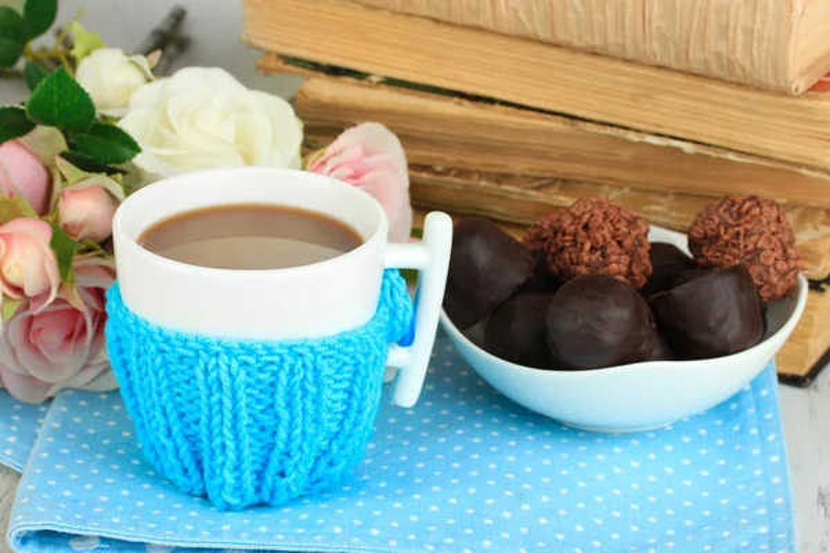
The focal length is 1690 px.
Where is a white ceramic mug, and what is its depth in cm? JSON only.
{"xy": [281, 286], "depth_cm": 57.3}
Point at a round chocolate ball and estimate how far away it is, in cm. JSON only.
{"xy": [749, 242], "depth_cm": 67.0}
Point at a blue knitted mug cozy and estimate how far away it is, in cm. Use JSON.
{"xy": [253, 402], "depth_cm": 59.4}
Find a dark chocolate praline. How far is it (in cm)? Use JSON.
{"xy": [711, 314], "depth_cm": 63.8}
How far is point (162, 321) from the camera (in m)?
0.59
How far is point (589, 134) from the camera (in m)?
0.73
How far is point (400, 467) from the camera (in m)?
0.65
